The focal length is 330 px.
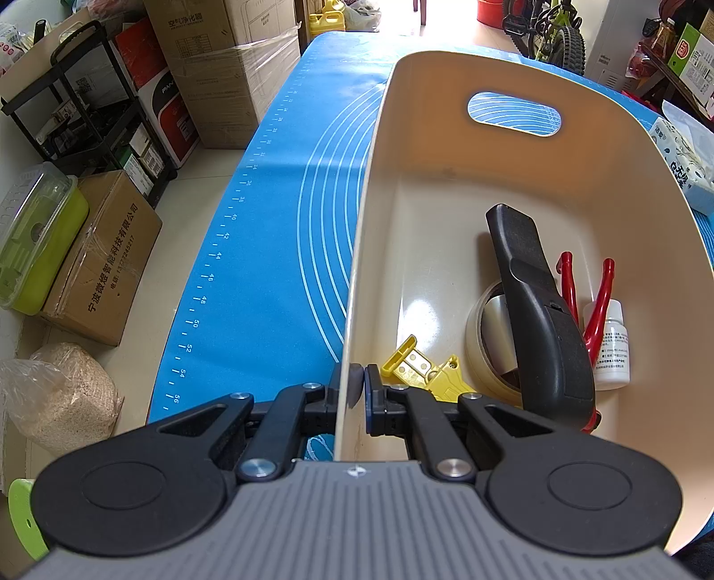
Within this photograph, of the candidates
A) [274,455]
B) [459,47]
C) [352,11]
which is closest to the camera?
[274,455]

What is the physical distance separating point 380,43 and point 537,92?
0.339 metres

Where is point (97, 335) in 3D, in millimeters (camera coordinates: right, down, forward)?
(-632, 108, 621)

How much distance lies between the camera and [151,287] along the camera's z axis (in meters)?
0.764

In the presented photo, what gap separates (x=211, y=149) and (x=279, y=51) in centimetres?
40.0

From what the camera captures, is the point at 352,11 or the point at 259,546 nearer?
the point at 259,546

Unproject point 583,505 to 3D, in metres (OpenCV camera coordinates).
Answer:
(0.040, 0.038, 0.040)

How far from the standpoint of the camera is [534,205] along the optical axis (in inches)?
10.46

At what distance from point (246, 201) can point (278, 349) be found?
140 millimetres

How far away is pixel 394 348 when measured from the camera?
215 millimetres

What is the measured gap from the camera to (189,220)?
2.802 ft

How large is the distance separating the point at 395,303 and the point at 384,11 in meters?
2.109

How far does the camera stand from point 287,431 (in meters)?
0.072

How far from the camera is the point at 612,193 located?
211mm

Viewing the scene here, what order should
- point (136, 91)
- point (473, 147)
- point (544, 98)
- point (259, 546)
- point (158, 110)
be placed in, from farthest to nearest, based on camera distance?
1. point (158, 110)
2. point (136, 91)
3. point (473, 147)
4. point (544, 98)
5. point (259, 546)

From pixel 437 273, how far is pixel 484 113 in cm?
23.4

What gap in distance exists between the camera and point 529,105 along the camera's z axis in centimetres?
34.4

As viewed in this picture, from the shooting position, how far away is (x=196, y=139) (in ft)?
3.183

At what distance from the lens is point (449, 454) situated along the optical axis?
0.202ft

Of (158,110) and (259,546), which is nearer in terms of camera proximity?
(259,546)

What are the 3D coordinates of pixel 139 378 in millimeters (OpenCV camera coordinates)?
(-530, 212, 663)

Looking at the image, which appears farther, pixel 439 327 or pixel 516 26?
pixel 516 26

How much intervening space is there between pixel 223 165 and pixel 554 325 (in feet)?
3.406
